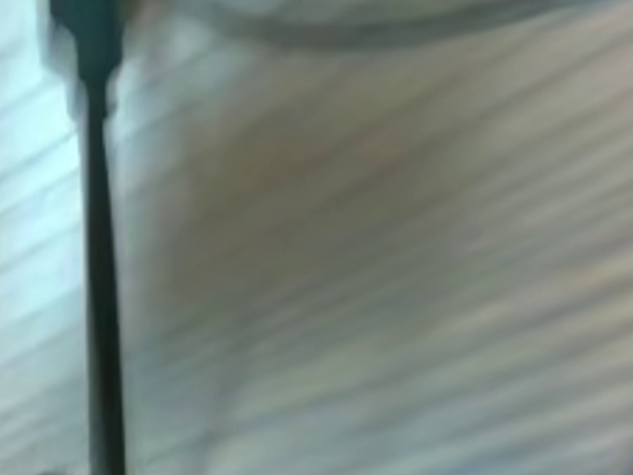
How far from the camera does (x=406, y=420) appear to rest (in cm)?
21.1

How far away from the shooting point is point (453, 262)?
0.670ft

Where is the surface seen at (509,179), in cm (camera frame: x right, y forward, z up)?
(3.9, 20.2, 1.2)

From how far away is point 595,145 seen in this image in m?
0.20

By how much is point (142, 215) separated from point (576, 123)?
9.2 cm

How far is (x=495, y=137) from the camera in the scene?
199 mm

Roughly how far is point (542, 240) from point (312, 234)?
4.8 centimetres

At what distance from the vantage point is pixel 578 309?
0.21m

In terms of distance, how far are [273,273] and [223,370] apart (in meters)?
0.03

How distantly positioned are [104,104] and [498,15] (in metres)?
0.08

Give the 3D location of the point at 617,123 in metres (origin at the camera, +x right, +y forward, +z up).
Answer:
(0.060, 0.202, 0.024)

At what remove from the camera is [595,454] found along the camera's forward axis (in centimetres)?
21.7

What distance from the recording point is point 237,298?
0.659ft

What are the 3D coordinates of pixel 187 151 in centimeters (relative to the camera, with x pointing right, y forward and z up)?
(-2.8, 19.3, 1.9)

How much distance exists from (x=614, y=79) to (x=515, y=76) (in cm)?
2.0

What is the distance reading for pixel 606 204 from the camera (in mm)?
205

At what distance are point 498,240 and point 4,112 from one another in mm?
110

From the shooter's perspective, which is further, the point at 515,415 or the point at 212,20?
the point at 515,415

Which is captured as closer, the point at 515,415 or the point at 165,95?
the point at 165,95

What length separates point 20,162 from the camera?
0.19 metres
